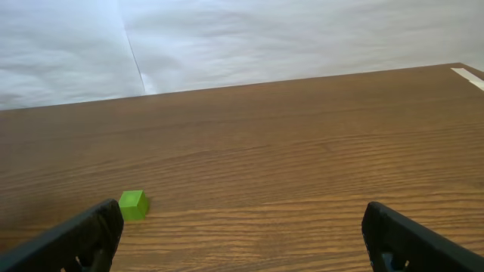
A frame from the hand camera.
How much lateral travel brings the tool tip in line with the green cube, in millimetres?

142mm left

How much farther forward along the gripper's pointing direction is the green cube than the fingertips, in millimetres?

132mm

